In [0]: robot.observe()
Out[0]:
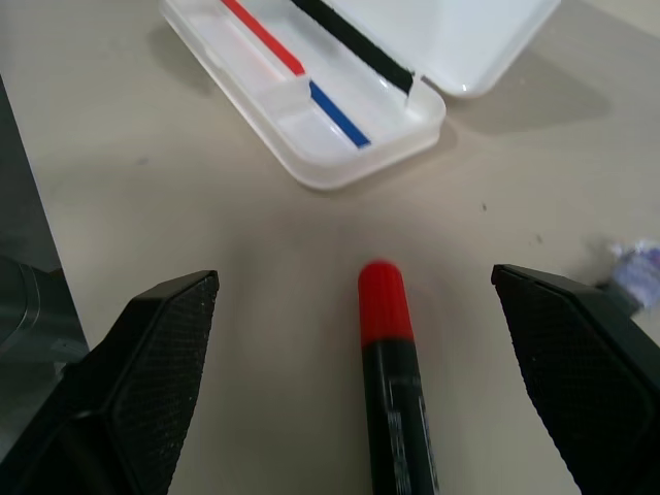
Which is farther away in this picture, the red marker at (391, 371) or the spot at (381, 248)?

Looks like the spot at (381, 248).

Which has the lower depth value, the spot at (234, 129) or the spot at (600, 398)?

That would be the spot at (600, 398).

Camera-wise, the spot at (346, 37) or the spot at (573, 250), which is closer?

Pretty sure it's the spot at (573, 250).

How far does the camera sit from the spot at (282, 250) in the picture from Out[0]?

I'd estimate 17.7cm.

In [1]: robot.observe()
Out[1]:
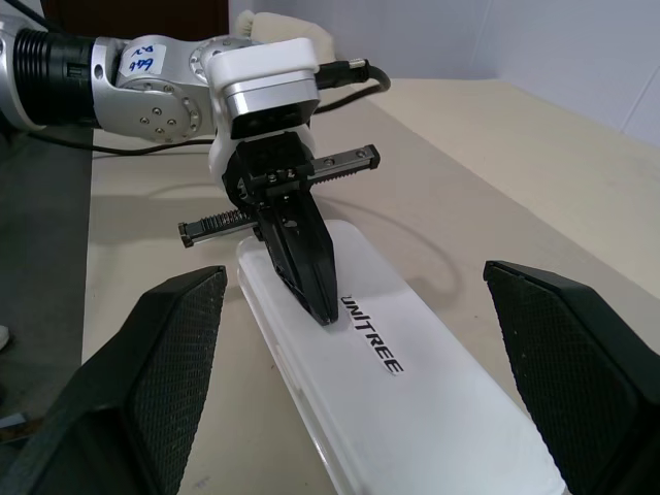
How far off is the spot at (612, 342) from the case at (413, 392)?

About 13.7cm.

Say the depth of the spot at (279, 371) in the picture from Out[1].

Estimated at 21.6cm.

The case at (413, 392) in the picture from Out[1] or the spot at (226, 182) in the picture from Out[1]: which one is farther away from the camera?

The spot at (226, 182) in the picture from Out[1] is more distant.

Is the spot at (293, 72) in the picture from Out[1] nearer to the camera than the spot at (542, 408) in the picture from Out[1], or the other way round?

The spot at (542, 408) in the picture from Out[1] is closer.

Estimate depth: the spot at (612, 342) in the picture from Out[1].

6.4cm, roughly.

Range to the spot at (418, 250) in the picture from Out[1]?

Its depth is about 31.8cm.

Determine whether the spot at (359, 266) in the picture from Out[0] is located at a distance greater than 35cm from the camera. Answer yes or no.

No

